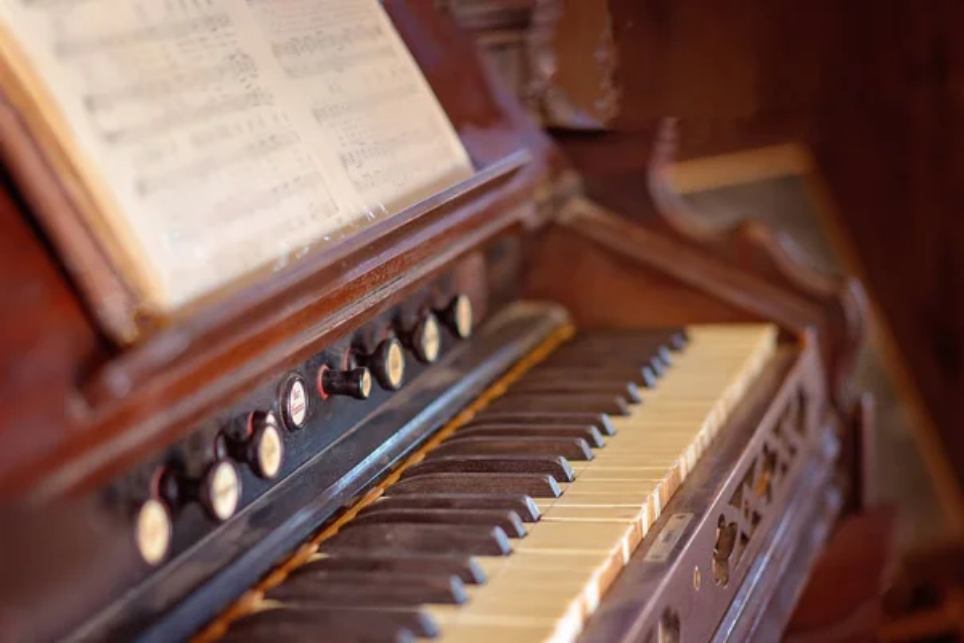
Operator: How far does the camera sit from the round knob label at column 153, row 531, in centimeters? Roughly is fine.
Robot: Roughly 77 cm from the viewpoint.
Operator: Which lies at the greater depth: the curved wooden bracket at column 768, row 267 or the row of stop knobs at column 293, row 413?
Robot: Looks like the curved wooden bracket.
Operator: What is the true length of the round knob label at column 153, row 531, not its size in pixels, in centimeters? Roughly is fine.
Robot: Looks like 3 cm.
